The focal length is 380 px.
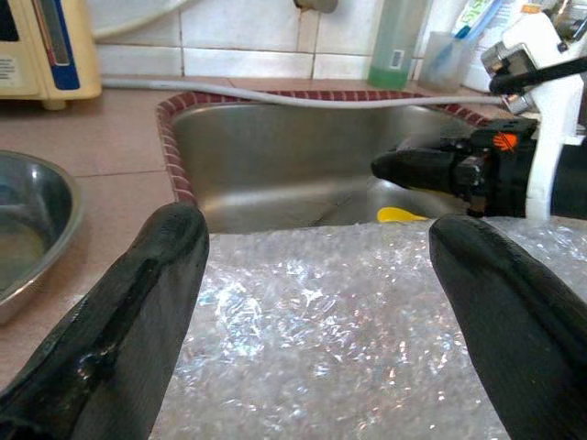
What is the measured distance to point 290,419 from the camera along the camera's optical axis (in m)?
0.12

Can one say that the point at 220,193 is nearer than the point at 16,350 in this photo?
No

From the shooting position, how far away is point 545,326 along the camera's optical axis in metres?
0.06

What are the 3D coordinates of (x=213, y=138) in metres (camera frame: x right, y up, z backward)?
(-0.099, 0.101, -0.447)

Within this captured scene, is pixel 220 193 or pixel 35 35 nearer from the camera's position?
pixel 35 35

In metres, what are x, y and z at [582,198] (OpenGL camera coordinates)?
(0.149, 0.013, -0.189)

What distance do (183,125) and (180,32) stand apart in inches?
5.58

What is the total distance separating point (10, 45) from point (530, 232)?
14.74 inches

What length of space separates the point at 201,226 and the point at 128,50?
447 millimetres

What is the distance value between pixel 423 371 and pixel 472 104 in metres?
0.52

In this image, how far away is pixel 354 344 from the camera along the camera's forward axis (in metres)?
0.14

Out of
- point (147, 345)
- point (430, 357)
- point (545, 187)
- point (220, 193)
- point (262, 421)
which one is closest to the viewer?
point (147, 345)

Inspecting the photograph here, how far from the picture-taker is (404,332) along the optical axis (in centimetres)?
14.5

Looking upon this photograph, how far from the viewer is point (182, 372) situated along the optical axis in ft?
0.40

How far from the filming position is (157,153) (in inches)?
12.02

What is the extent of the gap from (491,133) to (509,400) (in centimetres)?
18.5

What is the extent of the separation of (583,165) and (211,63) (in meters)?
0.44

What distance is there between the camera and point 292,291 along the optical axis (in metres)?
0.14

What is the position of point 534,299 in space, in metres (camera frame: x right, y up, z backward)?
(0.044, -0.014, -0.068)

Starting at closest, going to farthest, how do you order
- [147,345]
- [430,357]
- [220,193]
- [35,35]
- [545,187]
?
[147,345]
[430,357]
[545,187]
[35,35]
[220,193]

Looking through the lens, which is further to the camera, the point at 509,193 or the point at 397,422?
the point at 509,193

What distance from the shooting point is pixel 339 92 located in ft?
1.70

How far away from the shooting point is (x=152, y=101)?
1.313 feet
